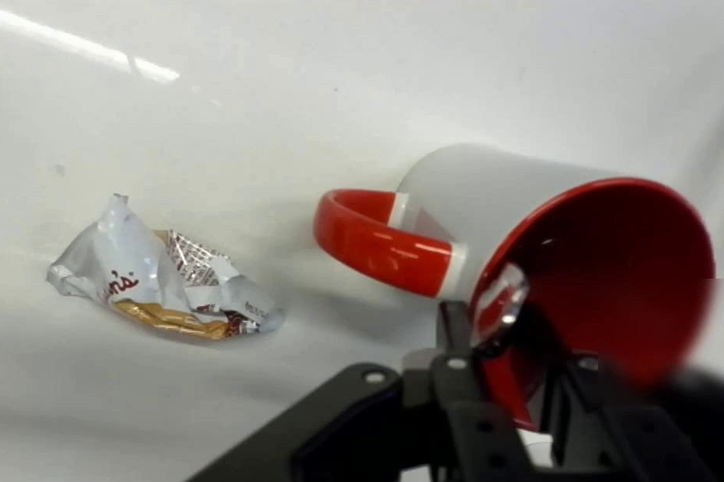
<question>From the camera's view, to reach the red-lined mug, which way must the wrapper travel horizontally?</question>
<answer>Right.</answer>
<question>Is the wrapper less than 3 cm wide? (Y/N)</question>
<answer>N.</answer>
